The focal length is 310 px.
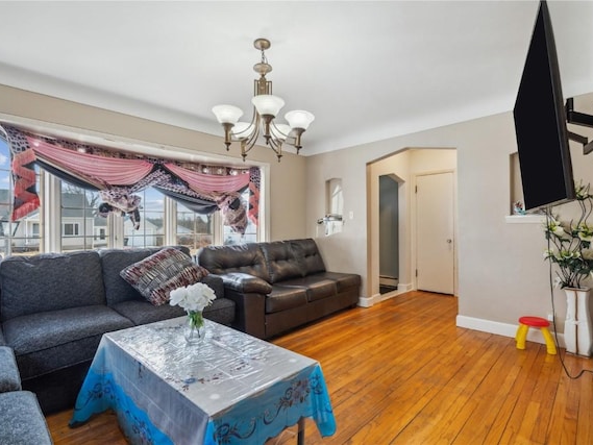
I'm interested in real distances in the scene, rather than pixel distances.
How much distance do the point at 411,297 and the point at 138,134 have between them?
450 cm

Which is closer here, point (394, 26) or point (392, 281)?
point (394, 26)

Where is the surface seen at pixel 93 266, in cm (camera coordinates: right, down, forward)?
(-178, 38, 265)

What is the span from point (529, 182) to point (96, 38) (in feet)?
9.54

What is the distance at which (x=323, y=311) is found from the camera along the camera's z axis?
377 centimetres

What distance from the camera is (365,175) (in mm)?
4427

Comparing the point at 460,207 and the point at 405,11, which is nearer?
the point at 405,11

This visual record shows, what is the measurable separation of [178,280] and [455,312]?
354 centimetres

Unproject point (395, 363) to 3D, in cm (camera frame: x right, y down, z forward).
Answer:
(85, 121, 266)

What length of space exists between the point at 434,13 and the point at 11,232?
3704mm

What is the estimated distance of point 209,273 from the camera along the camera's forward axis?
331cm

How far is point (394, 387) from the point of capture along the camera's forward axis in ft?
7.46

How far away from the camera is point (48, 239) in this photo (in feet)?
9.31

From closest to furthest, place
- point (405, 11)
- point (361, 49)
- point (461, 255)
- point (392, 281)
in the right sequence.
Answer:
point (405, 11) < point (361, 49) < point (461, 255) < point (392, 281)

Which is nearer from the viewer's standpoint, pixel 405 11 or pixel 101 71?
pixel 405 11

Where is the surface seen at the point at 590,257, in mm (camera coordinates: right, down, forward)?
(2493, 302, 2668)

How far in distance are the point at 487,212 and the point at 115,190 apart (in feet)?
13.0

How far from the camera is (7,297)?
221 centimetres

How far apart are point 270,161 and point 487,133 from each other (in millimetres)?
2722

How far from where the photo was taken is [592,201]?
109 inches

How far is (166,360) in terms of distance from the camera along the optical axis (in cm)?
153

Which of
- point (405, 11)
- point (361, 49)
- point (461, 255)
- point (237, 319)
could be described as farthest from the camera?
point (461, 255)

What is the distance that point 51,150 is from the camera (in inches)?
107
